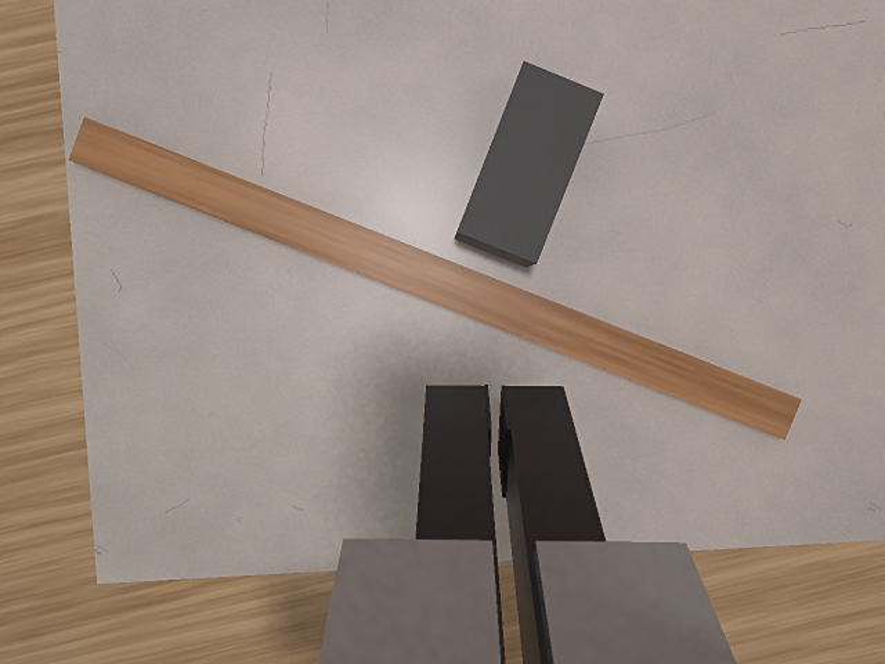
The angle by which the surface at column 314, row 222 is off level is 0°.
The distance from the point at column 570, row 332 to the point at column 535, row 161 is 6 centimetres.
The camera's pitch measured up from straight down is 3°.
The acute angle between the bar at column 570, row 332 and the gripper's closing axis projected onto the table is 21°.
